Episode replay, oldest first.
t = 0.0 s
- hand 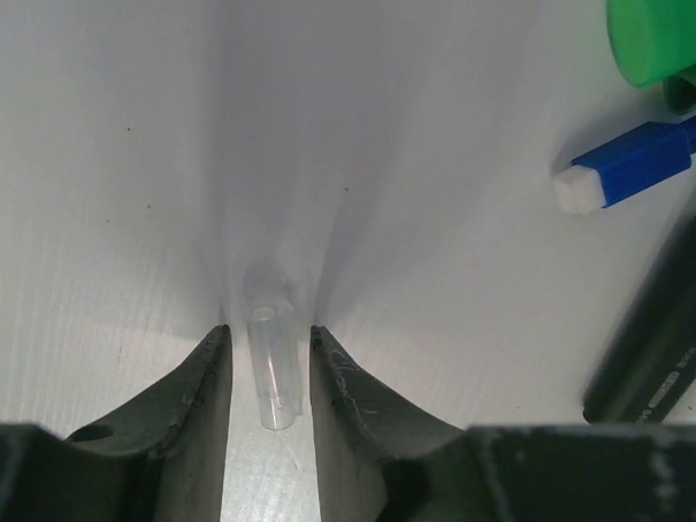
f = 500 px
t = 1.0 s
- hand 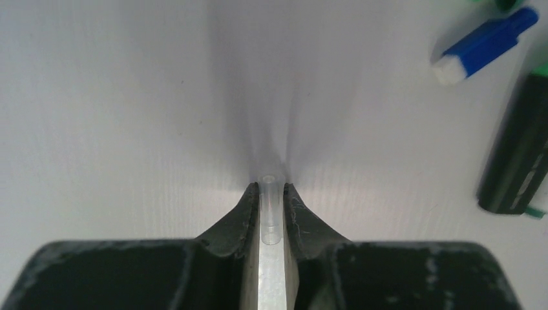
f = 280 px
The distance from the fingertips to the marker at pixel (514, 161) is 12.2 centimeters.
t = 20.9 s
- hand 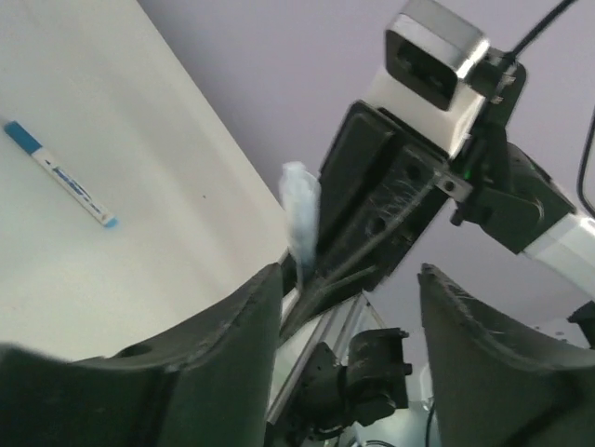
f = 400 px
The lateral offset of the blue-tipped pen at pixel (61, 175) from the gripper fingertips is 27.3 centimeters to the left.
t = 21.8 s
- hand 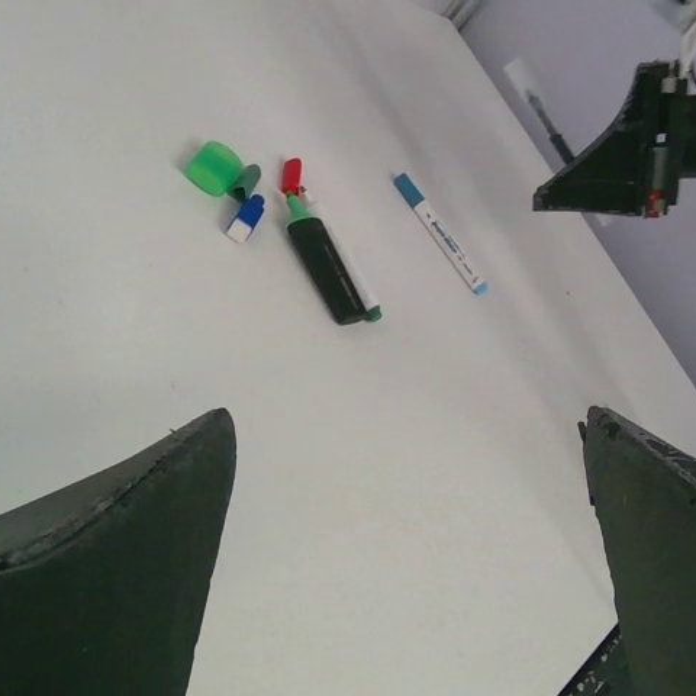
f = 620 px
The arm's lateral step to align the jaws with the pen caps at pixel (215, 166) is 12.0 centimeters to the left.
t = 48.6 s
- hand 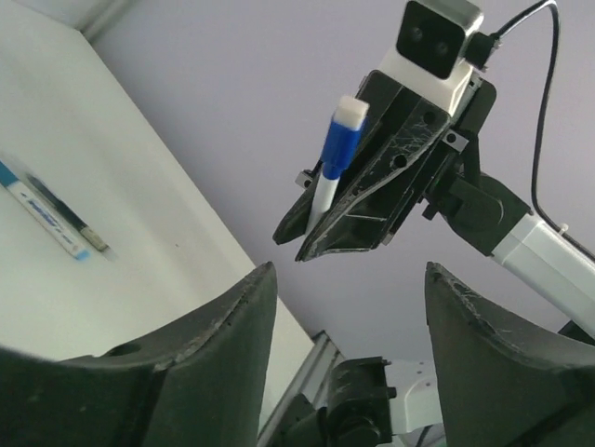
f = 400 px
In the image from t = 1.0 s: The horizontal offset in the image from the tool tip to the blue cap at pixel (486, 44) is 9.0 centimeters to the right.
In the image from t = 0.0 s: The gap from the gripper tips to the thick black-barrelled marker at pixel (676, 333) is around 12.1 centimeters.
